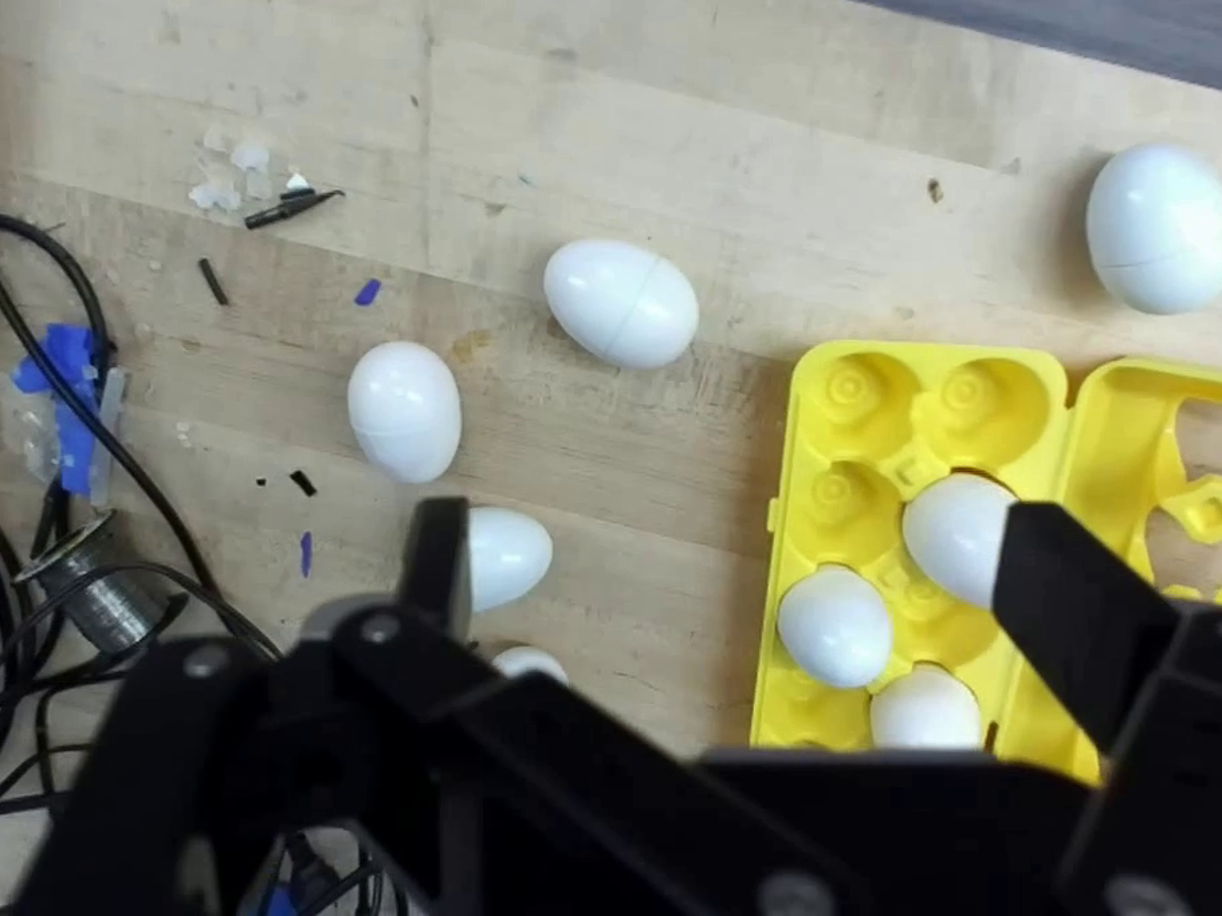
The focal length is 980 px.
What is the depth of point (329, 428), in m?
0.442
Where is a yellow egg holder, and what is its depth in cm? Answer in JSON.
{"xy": [914, 411], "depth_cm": 38.9}
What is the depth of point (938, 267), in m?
0.387
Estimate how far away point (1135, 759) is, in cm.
8.8
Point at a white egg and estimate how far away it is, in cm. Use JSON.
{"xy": [401, 397], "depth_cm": 38.9}
